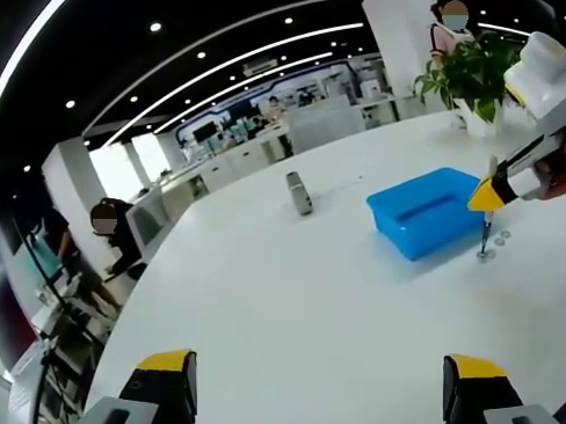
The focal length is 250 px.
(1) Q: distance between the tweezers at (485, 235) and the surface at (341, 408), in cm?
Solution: 24.0 cm
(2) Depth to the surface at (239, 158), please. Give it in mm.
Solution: 2667 mm
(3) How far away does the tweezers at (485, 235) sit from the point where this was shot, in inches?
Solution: 8.1 in
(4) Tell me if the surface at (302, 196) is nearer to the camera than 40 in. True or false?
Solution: true
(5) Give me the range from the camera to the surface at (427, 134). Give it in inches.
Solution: 28.2 in
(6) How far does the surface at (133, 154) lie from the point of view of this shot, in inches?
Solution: 194.0 in
